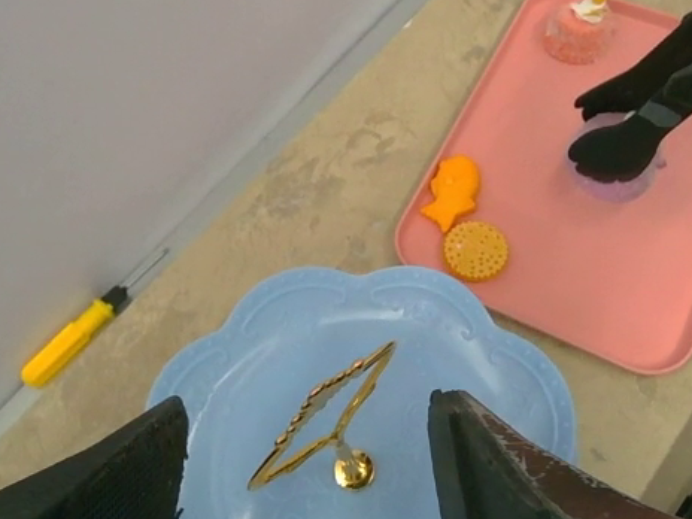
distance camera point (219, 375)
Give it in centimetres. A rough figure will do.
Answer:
~24 centimetres
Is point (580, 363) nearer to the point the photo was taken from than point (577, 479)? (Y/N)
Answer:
N
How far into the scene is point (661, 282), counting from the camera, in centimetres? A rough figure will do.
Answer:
~45 centimetres
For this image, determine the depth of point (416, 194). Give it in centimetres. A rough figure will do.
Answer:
~50 centimetres
